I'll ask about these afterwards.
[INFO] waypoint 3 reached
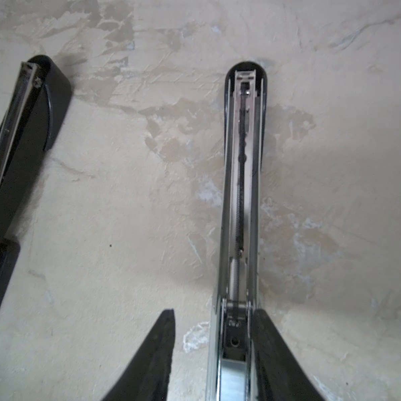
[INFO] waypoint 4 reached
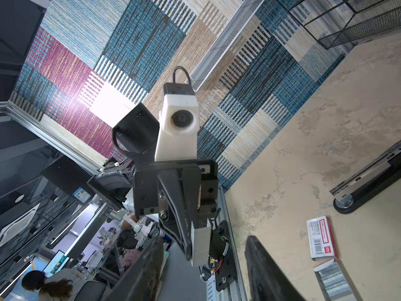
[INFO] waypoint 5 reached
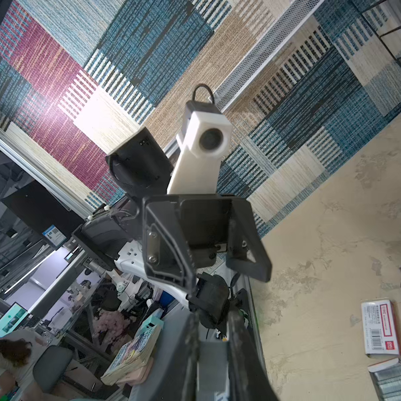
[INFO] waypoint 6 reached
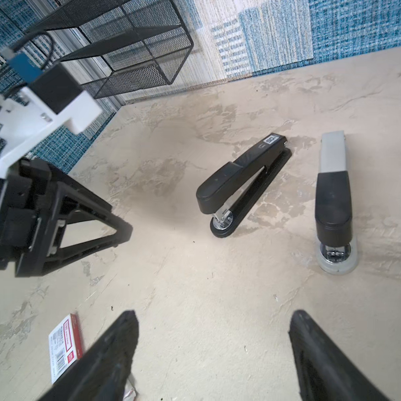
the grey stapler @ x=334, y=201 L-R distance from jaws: Right: 10 centimeters.
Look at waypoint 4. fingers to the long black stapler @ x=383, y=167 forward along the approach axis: 17 centimeters.
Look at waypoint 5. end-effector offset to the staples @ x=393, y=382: Right: 21 centimeters / down: 21 centimeters / forward: 8 centimeters.
